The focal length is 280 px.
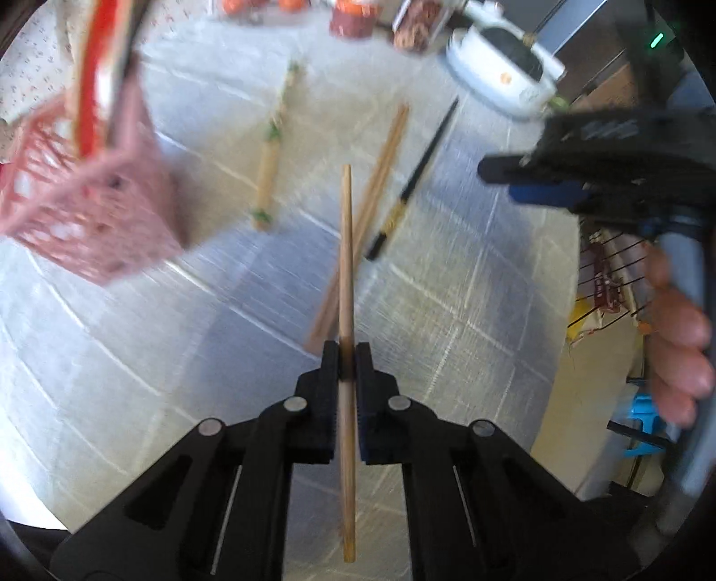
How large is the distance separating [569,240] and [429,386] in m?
0.273

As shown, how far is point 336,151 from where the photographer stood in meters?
0.200

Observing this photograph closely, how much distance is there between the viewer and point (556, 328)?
0.223 metres

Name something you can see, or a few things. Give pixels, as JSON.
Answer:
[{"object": "pink basket", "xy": [90, 214]}]

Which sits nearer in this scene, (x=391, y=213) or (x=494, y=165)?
(x=494, y=165)

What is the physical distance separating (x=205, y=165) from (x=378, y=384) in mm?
186

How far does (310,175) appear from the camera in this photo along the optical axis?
0.190 m

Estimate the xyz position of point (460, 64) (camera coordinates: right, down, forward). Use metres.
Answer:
(0.151, -0.286, 0.253)

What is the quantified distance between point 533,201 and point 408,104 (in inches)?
6.58

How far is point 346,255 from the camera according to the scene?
138 millimetres

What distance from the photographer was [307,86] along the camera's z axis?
0.211 metres

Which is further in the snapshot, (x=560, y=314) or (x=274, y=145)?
(x=560, y=314)

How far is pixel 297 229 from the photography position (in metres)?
0.178

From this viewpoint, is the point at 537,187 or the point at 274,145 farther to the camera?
the point at 274,145

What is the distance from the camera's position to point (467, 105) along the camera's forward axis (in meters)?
0.267

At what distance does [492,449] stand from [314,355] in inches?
4.86

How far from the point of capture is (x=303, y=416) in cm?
7.4

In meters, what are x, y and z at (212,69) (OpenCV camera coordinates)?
(-0.136, -0.217, 0.193)
